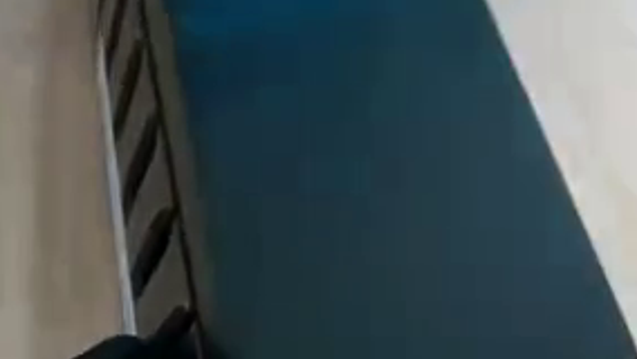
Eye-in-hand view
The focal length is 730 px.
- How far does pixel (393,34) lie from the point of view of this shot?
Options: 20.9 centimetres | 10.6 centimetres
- 10.6 centimetres
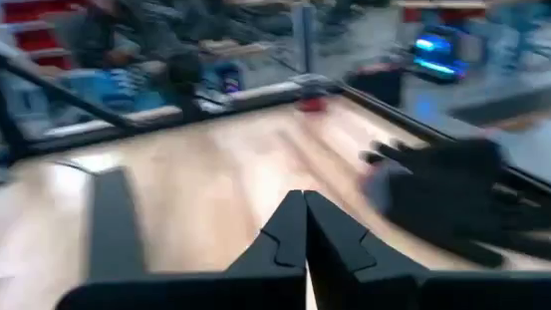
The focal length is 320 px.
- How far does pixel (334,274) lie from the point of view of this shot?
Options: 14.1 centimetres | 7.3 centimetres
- 7.3 centimetres
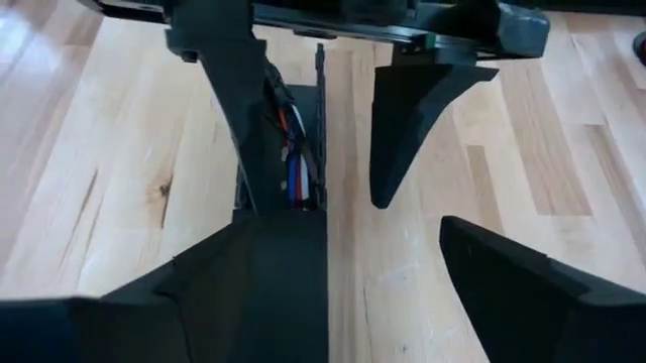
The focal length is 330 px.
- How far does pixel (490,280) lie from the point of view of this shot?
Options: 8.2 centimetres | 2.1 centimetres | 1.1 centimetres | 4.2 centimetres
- 8.2 centimetres
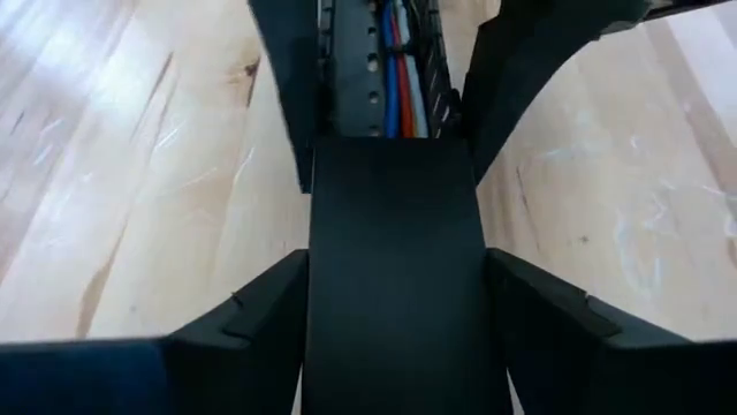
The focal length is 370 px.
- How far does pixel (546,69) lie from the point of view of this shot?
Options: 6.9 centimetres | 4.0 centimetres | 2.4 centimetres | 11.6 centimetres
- 11.6 centimetres
